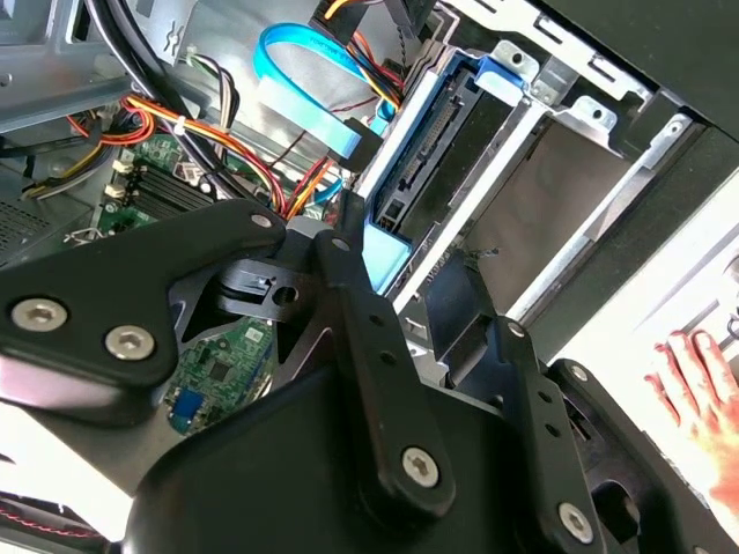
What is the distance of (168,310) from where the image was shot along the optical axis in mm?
72

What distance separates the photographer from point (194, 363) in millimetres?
410

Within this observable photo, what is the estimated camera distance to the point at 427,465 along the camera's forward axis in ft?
0.21

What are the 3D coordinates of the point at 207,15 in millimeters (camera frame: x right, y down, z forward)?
(-105, -170, 293)

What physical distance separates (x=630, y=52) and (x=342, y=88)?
207 millimetres

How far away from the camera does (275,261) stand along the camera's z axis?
10.6cm

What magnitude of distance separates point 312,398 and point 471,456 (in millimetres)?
29

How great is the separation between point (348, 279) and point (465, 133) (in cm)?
9.8

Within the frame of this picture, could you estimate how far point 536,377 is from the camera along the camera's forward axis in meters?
0.10

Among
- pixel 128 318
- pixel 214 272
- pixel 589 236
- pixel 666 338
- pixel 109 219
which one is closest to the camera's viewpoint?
pixel 128 318

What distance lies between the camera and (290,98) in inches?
5.43

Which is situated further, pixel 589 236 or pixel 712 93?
pixel 589 236

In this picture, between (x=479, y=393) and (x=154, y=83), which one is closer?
(x=479, y=393)

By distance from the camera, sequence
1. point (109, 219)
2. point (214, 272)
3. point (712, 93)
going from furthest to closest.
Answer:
point (109, 219) > point (712, 93) > point (214, 272)

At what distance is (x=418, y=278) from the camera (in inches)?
8.02

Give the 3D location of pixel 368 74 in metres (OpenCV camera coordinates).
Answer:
(0.000, -0.089, 0.201)

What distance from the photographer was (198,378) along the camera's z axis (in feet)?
1.37

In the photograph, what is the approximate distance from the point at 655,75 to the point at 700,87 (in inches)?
0.61

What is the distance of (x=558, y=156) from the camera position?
259 mm

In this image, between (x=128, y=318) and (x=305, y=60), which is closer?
(x=128, y=318)

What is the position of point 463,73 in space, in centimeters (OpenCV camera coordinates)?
(3.5, -7.5, 16.8)

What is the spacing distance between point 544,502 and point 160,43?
27.9cm

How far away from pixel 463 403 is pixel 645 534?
4.2cm
